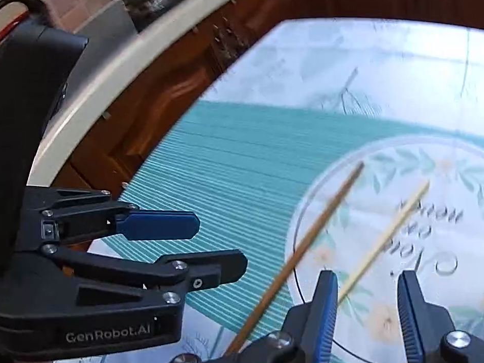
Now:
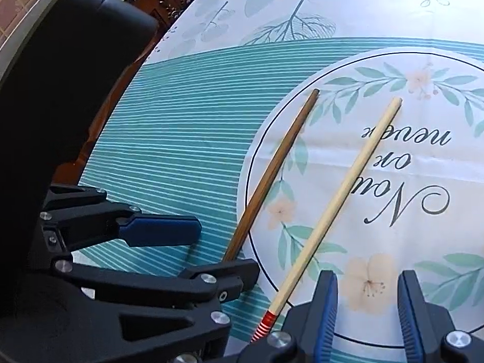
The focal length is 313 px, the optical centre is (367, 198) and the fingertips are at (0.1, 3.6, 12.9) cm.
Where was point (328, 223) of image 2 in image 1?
[361, 271]
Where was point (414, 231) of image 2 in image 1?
[427, 286]
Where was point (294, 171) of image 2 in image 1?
[338, 227]
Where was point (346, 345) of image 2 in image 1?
out of view
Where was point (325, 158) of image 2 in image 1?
[364, 220]
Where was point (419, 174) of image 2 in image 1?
[436, 242]
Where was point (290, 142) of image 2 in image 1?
[336, 203]
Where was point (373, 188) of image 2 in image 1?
[400, 249]
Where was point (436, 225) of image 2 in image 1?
[444, 283]
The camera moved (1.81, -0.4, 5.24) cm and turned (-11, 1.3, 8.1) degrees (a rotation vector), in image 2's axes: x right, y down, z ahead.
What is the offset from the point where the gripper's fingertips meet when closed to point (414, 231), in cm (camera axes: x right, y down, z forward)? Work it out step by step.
Same point in image 1: (427, 286)
Lens distortion: too large to triangulate
Estimated depth ≈ 17.0 cm
Right of the camera = (x − centre x) × depth / focal length = (414 − 367) × 17.0 / 313 = 2.6 cm
Down from the camera = (y − centre y) × depth / focal length = (231 − 198) × 17.0 / 313 = 1.8 cm
From the fingertips = (right, down, depth) − fingertips = (2.6, 1.8, 17.0) − (0.1, 3.6, 12.9) = (2.5, -1.8, 4.1) cm
Is that point where the fingertips would close? no
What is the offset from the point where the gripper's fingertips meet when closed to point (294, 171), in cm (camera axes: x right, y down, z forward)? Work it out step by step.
Same point in image 1: (338, 227)
Lens distortion: small
Without the rotation = (338, 227) rotated by (11, -1.3, -8.1) degrees = (331, 171)
Parallax in x = 331 − 294 = 37 px
Pixels from centre = 331 − 367 = -36 px
Depth = (focal length × move right − pixels from centre × move ahead) / parallax = (313 × 1.81 − (-36) × 5.24) / 37 = (566.53 − (-188.64)) / 37 = 755.17 / 37 = 20.4 cm
Right of the camera = (x − centre x) × depth / focal length = (294 − 367) × 20.4 / 313 = -4.8 cm
Down from the camera = (y − centre y) × depth / focal length = (171 − 198) × 20.4 / 313 = -1.8 cm
From the fingertips = (right, down, depth) − fingertips = (-4.8, -1.8, 20.4) − (0.1, 3.6, 12.9) = (-4.9, -5.4, 7.5) cm
Is that point where the fingertips would close? no
